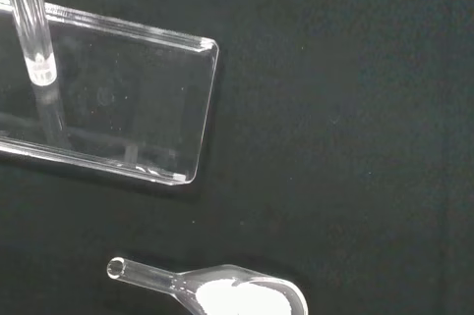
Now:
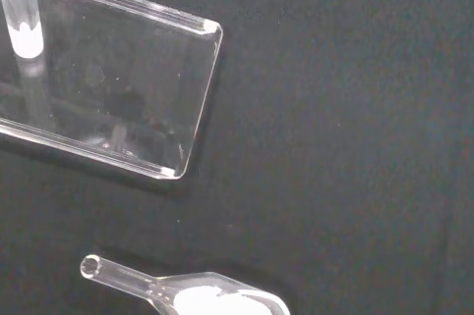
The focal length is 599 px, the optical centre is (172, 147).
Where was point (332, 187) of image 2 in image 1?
[333, 180]
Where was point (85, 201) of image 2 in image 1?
[106, 211]
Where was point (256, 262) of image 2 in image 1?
[268, 254]
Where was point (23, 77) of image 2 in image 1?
[39, 104]
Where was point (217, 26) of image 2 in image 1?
[213, 42]
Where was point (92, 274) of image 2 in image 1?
[118, 274]
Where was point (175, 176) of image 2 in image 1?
[186, 180]
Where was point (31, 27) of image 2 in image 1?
[45, 58]
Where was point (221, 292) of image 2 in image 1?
[237, 282]
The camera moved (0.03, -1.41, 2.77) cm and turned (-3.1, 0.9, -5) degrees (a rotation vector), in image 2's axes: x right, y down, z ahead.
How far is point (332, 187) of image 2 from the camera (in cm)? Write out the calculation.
Same point in image 1: (333, 180)
Lens distortion: small
With the camera's turn undone = (333, 180) rotated by (3.1, -0.9, 5) degrees = (321, 161)
Shift in y = 161 − 187 = -26 px
Pixels from centre = 161 − 147 = 14 px
Depth = (focal length × move down − pixels from centre × move ahead) ÷ shift = (599 × (-1.41) − 14 × 2.77) ÷ (-26) = (-844.59 − 38.78) ÷ (-26) = -883.37 ÷ (-26) = 34.0 cm
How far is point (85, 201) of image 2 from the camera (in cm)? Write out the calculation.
Same point in image 1: (106, 211)
Lens distortion: small
With the camera's turn undone = (106, 211) rotated by (3.1, -0.9, 5) degrees = (93, 172)
Shift in y = 172 − 201 = -29 px
Pixels from centre = 172 − 147 = 25 px
Depth = (focal length × move down − pixels from centre × move ahead) ÷ shift = (599 × (-1.41) − 25 × 2.77) ÷ (-29) = (-844.59 − 69.25) ÷ (-29) = -913.84 ÷ (-29) = 31.5 cm
